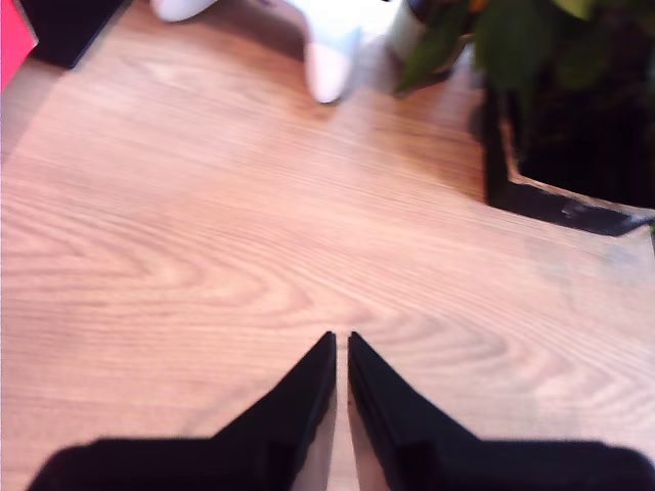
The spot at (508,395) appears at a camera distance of eleven inches.
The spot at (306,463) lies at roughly three inches from the camera.
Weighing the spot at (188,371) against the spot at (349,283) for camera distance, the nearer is the spot at (188,371).
